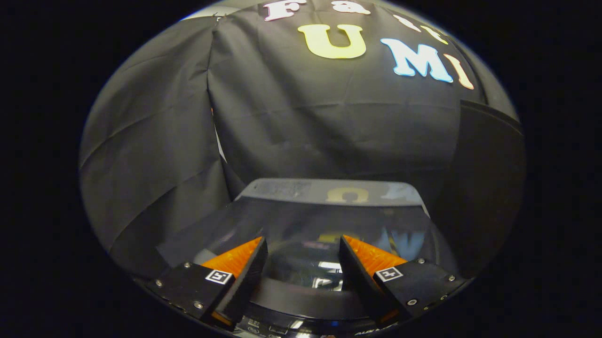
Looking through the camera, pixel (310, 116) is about 0.560 m away.
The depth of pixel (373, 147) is 0.584 m.
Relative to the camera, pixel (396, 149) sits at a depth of 0.572 m.
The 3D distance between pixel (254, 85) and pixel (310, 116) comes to 0.276 m.
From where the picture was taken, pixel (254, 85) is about 0.497 m away.
